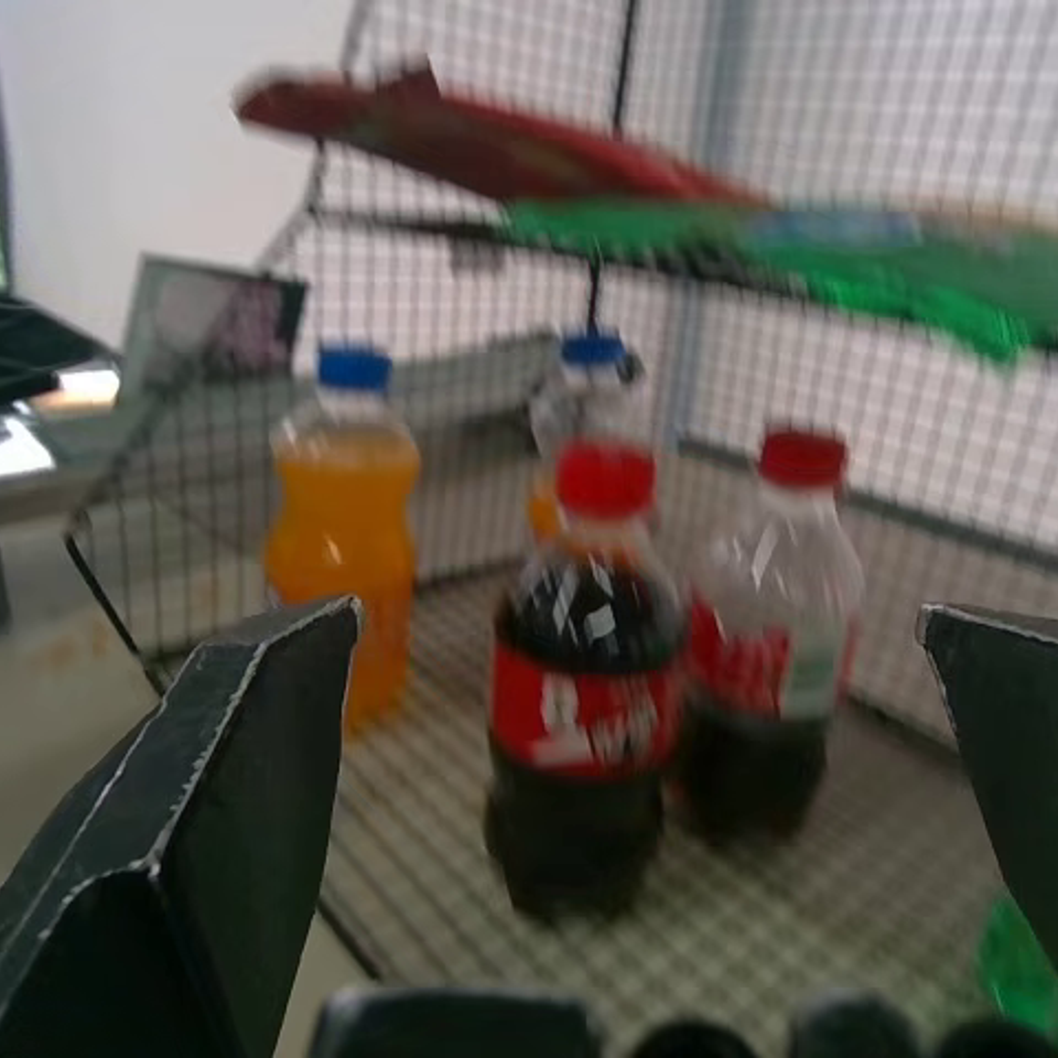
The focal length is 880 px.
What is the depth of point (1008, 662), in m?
0.09
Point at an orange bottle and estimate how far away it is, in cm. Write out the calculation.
Location: (344, 450)
Endpoints: (270, 535), (413, 542)
Apparent size = sqrt((413 - 270)^2 + (542 - 535)^2) = 143 px
Physical size: about 5.6 cm
Depth = focal length * physical size / apparent size = 880 * 5.6 / 143 = 34.5 cm
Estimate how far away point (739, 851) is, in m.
0.33
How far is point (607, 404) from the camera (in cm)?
41.1
